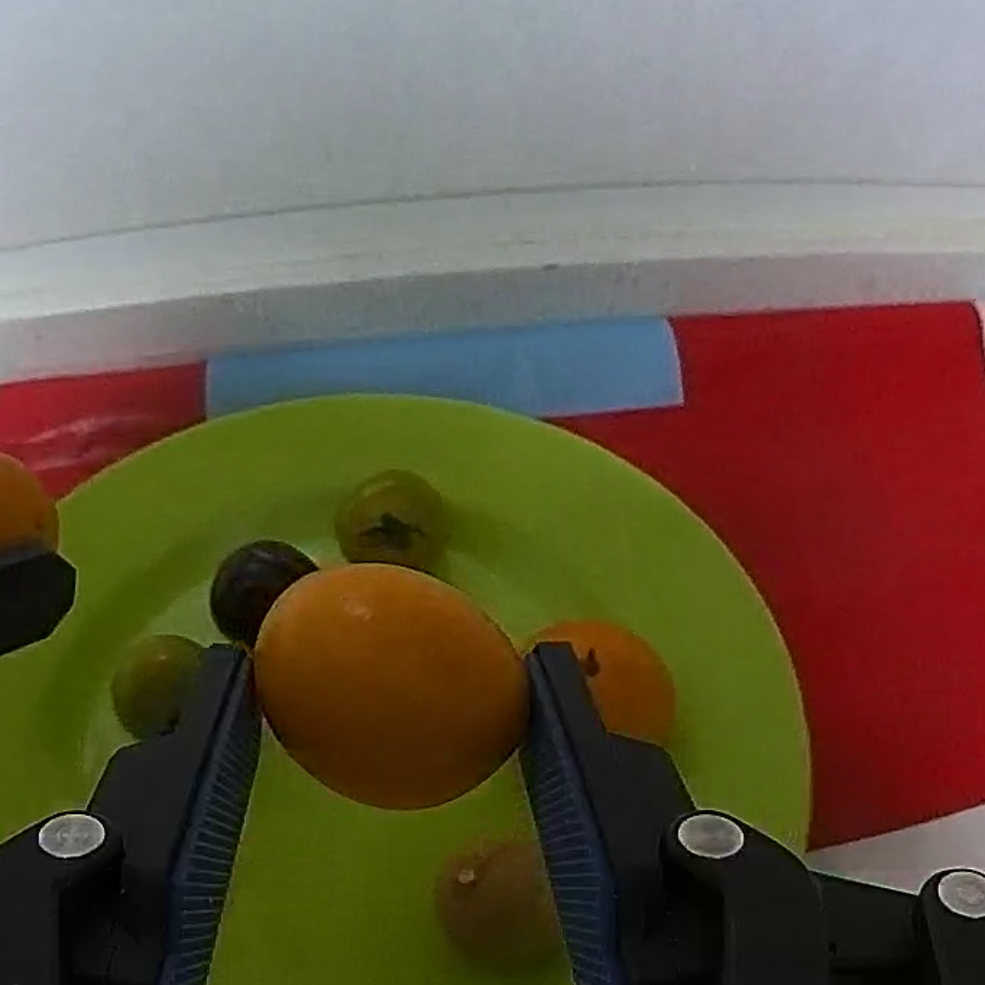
**The orange at (x=386, y=683) — how wide is it in reality?**
Side to side, the width of the orange at (x=386, y=683) is about 0.036 m.

